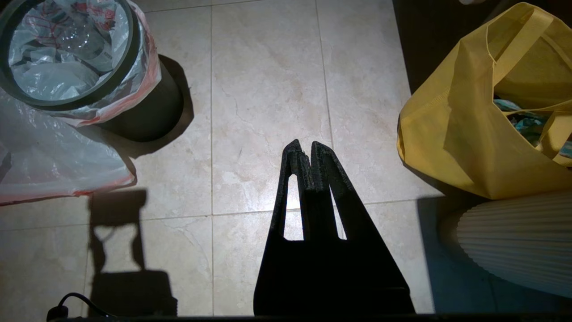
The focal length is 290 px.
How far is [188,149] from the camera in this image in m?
0.736

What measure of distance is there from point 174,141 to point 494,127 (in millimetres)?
678

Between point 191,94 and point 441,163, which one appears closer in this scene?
point 441,163

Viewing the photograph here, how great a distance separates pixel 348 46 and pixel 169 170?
56.9 cm

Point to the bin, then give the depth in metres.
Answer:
[147,113], 0.630 metres

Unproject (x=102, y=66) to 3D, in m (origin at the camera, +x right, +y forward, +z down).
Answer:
(-0.382, 0.590, -0.194)

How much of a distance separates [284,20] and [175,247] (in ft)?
2.158

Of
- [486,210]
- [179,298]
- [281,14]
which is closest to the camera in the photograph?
[486,210]

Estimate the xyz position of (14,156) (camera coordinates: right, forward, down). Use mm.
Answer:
(-676, 707, -11)

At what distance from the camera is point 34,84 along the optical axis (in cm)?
49.4

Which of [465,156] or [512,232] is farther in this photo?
[465,156]

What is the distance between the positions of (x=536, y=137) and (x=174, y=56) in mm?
836

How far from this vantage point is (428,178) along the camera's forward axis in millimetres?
689

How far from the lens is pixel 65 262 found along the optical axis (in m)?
0.684

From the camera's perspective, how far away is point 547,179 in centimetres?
38.7

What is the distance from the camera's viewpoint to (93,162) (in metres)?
0.669

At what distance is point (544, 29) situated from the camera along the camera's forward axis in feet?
1.209

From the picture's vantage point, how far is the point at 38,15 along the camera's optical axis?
0.531m
